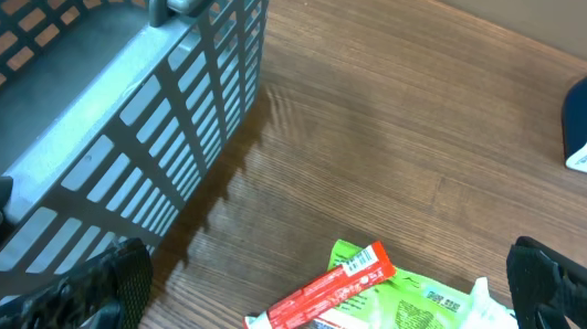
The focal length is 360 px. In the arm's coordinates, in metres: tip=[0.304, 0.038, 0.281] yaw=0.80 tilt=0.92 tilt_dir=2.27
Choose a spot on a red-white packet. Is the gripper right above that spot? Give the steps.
Red-white packet: at (366, 269)
Going straight down, the gripper lands at: (292, 293)
Error right in the picture ≈ 0.067 m
Error up in the picture ≈ 0.021 m
Picture right, in the arm's axes = (cos(yaw), sin(yaw)) = (cos(0.80), sin(0.80)) = (0.697, 0.717)
Picture up, in the arm's axes = (-sin(yaw), cos(yaw)) = (-0.717, 0.697)
Move = error right · picture right + error up · picture up = 0.067 · (0.697, 0.717) + 0.021 · (-0.717, 0.697) = (0.032, 0.063) m
Target = tip + move = (0.304, 0.038) + (0.032, 0.063) = (0.336, 0.101) m
Distance to move = √(0.032² + 0.063²) = 0.071 m
Lined up (within 0.02 m)? 0.071 ≥ 0.02, so no
